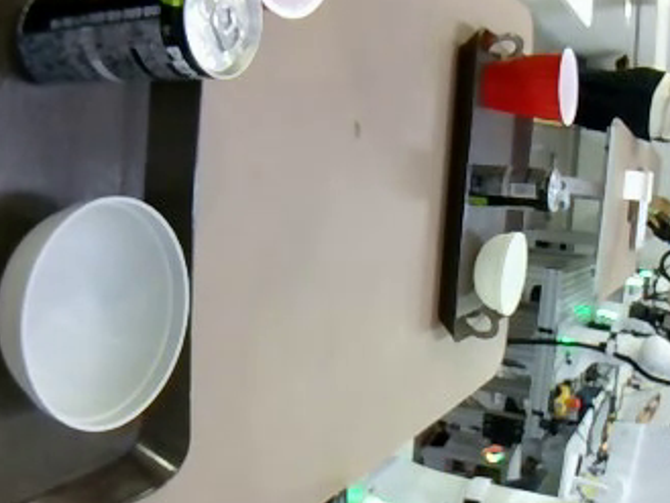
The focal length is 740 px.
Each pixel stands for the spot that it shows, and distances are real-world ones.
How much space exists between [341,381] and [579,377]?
2.217m

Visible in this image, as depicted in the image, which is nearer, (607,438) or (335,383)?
(335,383)

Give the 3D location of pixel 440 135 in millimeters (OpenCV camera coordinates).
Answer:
(120, -135, 839)

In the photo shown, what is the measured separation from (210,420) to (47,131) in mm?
250

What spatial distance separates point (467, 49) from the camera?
87.2cm

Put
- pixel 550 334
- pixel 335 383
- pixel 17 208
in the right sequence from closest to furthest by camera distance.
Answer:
pixel 17 208, pixel 335 383, pixel 550 334

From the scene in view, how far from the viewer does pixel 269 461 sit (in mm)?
598

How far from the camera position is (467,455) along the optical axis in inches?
121.89

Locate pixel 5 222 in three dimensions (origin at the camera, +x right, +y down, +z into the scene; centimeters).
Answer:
(-16.3, -1.7, 34.1)

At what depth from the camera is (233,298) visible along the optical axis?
0.529 metres

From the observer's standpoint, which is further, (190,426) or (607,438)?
(607,438)

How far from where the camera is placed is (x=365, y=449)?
2.518ft

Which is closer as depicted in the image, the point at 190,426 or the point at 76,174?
the point at 76,174

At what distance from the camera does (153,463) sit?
43.9cm

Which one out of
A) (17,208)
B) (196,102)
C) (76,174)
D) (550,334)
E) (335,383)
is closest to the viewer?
(17,208)

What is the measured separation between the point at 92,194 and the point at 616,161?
2.155 m

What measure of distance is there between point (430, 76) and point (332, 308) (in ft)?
0.961

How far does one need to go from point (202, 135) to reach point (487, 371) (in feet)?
2.655

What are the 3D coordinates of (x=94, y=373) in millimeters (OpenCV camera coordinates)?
(-128, 62, 375)

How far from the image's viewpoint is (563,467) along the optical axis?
2.548m

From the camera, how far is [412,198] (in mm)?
793

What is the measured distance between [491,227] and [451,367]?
22.4cm

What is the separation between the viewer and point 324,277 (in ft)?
2.118
